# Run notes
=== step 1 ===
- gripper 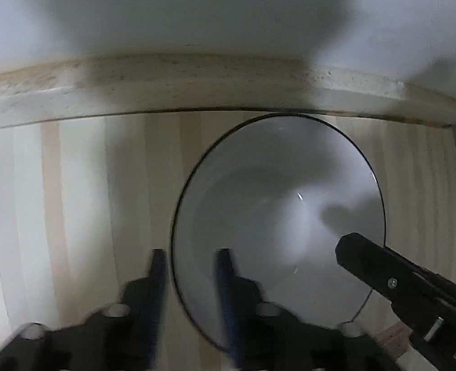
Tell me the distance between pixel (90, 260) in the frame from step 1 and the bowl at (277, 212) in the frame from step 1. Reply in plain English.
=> It comes to 0.114 meters.
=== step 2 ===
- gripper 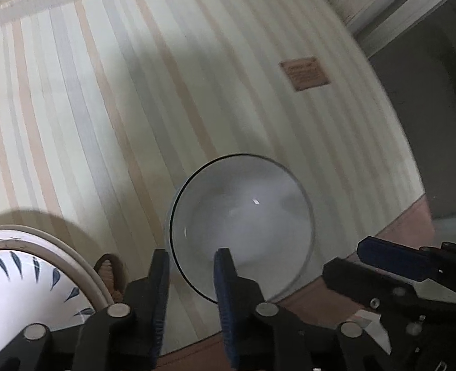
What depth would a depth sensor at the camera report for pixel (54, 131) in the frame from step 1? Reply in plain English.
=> Roughly 0.139 meters.
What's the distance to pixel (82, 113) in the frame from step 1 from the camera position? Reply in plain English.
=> Approximately 0.145 meters.
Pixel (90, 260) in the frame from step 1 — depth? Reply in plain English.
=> It's 0.143 meters away.
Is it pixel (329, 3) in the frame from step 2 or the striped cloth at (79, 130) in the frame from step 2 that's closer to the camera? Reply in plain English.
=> The striped cloth at (79, 130) in the frame from step 2 is the nearer one.
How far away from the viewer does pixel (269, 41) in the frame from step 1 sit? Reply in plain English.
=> I'd estimate 0.136 meters.
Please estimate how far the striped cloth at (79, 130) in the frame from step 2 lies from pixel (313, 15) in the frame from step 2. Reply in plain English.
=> Estimated: 0.414 meters.
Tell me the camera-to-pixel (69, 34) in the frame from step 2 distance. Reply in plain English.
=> Pixel (69, 34) in the frame from step 2 sits about 0.274 meters away.
